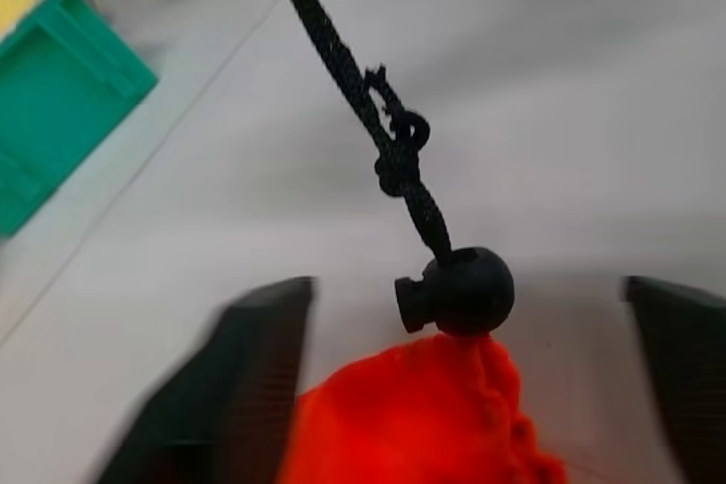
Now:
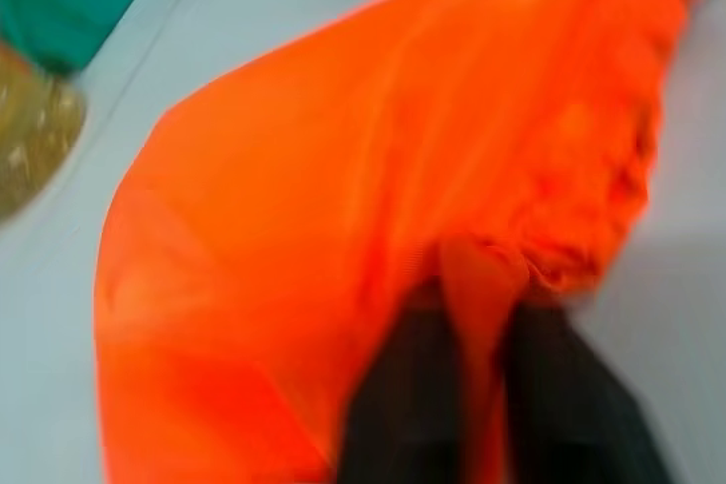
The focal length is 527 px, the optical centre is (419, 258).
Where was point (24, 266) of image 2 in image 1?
out of view
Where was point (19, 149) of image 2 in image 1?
out of view
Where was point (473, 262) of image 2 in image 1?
out of view
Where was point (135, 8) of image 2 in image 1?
[80, 188]
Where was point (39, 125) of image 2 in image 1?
out of view
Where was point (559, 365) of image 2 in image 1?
on the gripper
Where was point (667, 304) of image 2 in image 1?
out of view
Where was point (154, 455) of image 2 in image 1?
out of view
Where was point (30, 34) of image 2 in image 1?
out of view
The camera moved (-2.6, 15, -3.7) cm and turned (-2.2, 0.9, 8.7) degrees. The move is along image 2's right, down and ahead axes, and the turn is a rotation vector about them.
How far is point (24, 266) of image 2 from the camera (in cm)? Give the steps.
In image 1: out of view, so can't triangulate
Estimated depth ≈ 25.4 cm
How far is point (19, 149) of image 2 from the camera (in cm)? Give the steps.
In image 1: out of view, so can't triangulate
Estimated depth ≈ 28.7 cm
